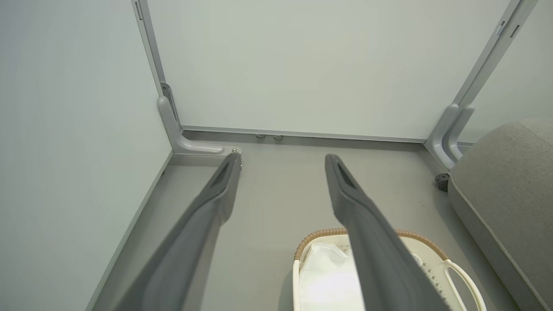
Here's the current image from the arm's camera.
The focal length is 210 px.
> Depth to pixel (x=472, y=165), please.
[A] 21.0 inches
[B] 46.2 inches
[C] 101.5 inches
[A] 21.0 inches
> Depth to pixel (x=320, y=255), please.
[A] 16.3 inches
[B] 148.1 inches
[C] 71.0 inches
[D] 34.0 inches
[A] 16.3 inches
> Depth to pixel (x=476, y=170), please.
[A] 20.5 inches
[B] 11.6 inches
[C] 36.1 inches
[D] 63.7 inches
[A] 20.5 inches
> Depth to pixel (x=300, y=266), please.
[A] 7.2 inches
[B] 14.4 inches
[B] 14.4 inches
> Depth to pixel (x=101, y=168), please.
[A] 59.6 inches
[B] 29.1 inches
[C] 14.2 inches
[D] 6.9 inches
[C] 14.2 inches
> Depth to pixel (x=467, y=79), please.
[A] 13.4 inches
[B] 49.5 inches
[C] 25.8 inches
[C] 25.8 inches
